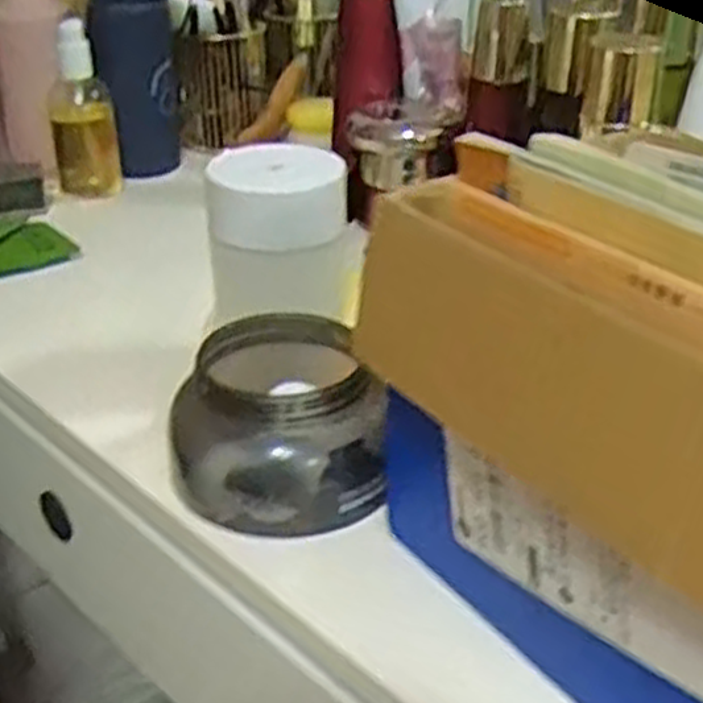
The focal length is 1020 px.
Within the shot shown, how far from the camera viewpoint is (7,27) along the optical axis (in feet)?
2.43

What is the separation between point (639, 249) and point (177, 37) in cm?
58.0

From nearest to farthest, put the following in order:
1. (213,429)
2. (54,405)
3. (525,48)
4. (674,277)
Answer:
(674,277) < (213,429) < (54,405) < (525,48)

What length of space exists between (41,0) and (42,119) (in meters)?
0.08

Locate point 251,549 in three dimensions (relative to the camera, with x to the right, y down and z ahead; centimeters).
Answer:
(-4.5, 8.9, 45.4)

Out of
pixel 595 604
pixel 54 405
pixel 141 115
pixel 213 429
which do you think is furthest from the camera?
pixel 141 115

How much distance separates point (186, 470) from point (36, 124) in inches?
15.40

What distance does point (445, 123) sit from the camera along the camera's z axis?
694 millimetres

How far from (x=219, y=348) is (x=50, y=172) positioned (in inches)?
14.02

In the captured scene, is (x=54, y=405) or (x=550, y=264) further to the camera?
(x=54, y=405)

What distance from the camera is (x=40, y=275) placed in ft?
2.13

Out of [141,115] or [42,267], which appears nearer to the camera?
[42,267]

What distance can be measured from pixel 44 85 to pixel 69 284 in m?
0.18

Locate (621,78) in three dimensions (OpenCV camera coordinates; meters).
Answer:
(0.145, -0.147, 0.555)

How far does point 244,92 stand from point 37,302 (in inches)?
12.05

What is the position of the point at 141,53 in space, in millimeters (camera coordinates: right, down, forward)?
(-160, -227, 774)

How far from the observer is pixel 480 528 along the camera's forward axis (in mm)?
373

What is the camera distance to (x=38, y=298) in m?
0.64

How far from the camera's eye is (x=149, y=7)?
0.77 m

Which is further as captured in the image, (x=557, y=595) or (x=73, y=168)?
(x=73, y=168)

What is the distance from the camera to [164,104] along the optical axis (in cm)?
80.2

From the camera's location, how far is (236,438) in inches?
18.23

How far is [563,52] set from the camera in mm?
609
